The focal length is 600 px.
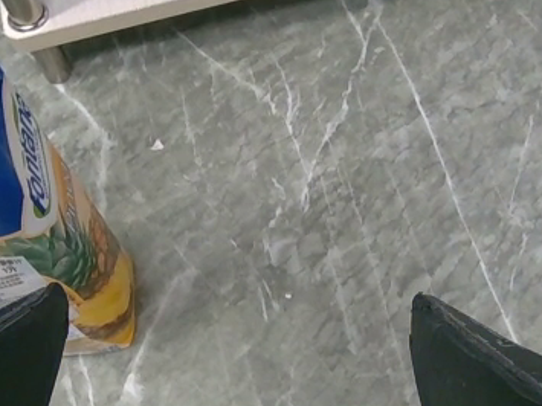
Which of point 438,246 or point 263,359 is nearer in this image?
point 263,359

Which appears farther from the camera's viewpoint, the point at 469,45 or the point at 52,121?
the point at 469,45

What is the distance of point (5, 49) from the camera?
1.697 feet

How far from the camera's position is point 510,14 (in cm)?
53.0

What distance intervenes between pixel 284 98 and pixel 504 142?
17.6 centimetres

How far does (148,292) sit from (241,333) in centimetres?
7.2

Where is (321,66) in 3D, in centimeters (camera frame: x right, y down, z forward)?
(4.2, -11.3, 50.5)

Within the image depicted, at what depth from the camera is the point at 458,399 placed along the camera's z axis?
11.2 centimetres

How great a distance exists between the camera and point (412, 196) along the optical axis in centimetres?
45.0

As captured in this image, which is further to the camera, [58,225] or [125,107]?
[125,107]

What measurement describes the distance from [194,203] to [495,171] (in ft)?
0.753

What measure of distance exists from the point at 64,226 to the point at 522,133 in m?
0.362

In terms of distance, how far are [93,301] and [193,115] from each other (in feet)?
0.667

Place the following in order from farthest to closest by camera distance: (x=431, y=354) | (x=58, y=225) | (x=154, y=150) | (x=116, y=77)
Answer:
(x=116, y=77), (x=154, y=150), (x=58, y=225), (x=431, y=354)

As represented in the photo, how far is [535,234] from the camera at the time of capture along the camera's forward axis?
435 millimetres

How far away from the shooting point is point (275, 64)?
0.506 m

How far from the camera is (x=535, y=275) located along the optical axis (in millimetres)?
420

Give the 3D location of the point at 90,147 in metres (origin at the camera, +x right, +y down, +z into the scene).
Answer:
(-0.142, -0.044, 0.472)

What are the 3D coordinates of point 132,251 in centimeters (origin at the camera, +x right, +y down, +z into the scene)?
(-10.1, 3.5, 43.1)

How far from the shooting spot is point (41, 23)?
0.444 metres

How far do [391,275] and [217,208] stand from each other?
0.445ft

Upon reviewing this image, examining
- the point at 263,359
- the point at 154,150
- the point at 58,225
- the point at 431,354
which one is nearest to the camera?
the point at 431,354

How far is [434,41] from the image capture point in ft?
1.695
